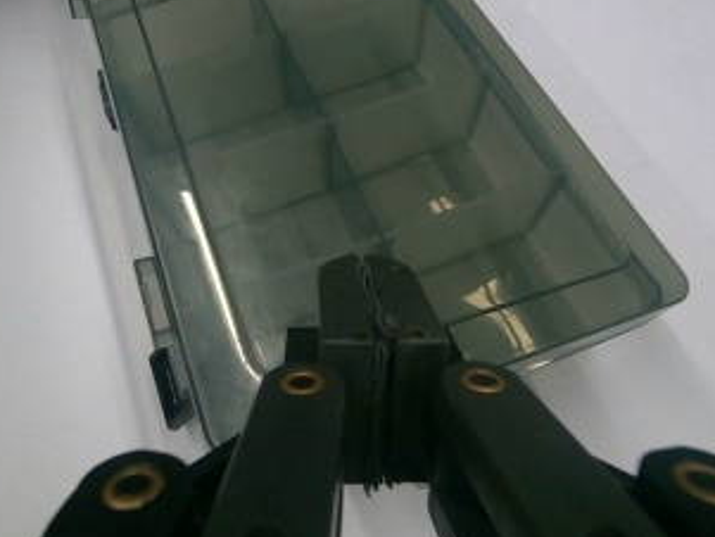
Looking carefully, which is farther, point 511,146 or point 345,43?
point 345,43

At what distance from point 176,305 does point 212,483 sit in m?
0.094

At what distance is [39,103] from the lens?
0.233m

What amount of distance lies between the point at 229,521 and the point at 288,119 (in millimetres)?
201

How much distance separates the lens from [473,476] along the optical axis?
62 millimetres

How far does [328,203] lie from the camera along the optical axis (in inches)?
8.24

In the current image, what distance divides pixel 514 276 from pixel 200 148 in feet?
0.462

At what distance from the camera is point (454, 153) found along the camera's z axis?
220 millimetres

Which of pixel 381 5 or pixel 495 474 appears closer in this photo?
pixel 495 474

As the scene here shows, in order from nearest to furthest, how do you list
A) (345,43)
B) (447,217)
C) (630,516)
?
(630,516) → (447,217) → (345,43)

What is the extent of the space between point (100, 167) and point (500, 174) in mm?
171

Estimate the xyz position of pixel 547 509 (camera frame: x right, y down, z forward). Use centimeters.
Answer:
(1.8, 2.3, 5.1)

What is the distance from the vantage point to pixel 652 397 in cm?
18.3

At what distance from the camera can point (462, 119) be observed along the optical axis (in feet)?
0.681

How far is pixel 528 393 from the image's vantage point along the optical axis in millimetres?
71

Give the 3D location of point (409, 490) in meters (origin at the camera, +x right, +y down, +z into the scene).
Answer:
(0.016, 0.072, 0.169)

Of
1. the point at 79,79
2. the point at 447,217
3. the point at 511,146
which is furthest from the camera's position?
the point at 79,79

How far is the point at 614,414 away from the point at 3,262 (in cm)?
23.6

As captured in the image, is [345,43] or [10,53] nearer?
[345,43]

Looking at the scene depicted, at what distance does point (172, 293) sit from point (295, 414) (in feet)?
0.324

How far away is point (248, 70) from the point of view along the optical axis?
203 millimetres

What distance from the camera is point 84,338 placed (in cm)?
18.6

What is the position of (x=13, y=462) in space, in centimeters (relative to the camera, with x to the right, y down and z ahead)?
(-11.8, 6.7, 16.7)
